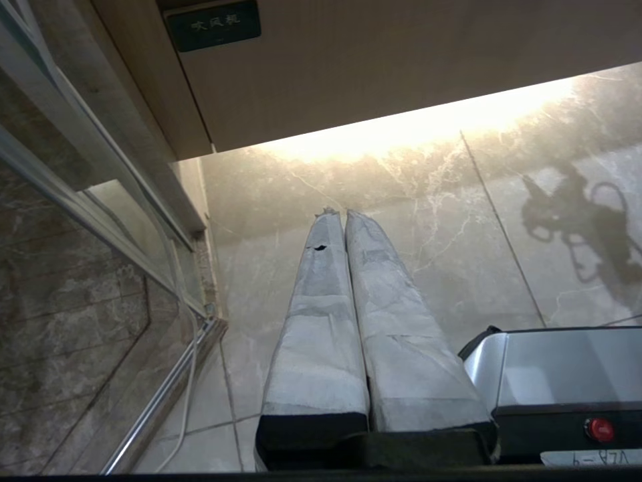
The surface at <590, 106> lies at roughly 98 centimetres from the camera.
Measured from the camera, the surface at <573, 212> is 88 centimetres away.
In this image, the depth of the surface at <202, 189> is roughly 87 centimetres.
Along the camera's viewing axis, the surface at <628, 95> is 99 centimetres out.
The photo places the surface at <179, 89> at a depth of 54 centimetres.
